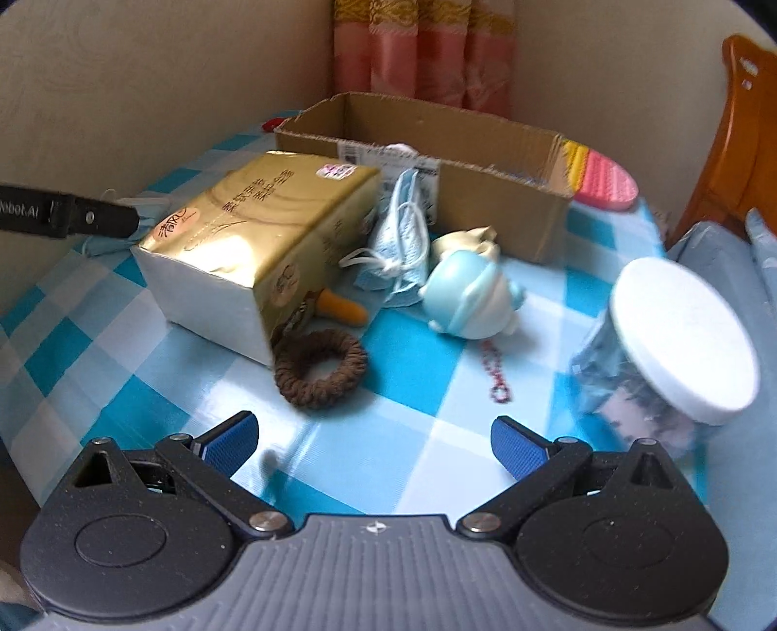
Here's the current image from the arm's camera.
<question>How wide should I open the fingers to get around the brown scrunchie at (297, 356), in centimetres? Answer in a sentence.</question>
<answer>A grasp on the brown scrunchie at (297, 356) requires a jaw opening of about 4.5 centimetres.</answer>
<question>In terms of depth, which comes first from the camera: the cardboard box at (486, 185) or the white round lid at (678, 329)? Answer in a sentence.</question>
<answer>Comparing how far the cardboard box at (486, 185) and the white round lid at (678, 329) are from the camera, the nearer is the white round lid.</answer>
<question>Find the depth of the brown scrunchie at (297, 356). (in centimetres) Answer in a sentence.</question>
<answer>The camera sees the brown scrunchie at (297, 356) at a depth of 17.5 centimetres.</answer>
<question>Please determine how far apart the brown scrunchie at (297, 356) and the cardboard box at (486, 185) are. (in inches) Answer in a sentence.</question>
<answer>A straight line from the brown scrunchie at (297, 356) to the cardboard box at (486, 185) would be 6.2 inches long.</answer>
